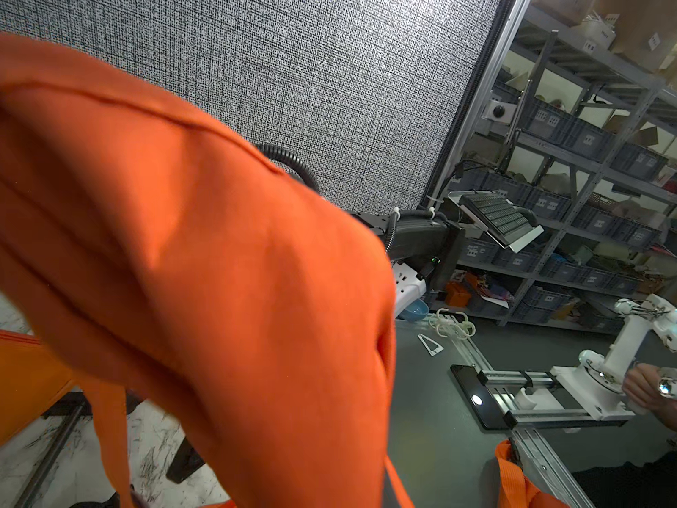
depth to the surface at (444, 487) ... 49.4 centimeters
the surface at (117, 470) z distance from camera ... 16.1 centimeters
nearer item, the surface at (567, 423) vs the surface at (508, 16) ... the surface at (508, 16)
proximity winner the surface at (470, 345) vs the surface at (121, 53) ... the surface at (121, 53)
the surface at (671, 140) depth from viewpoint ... 232.4 centimeters
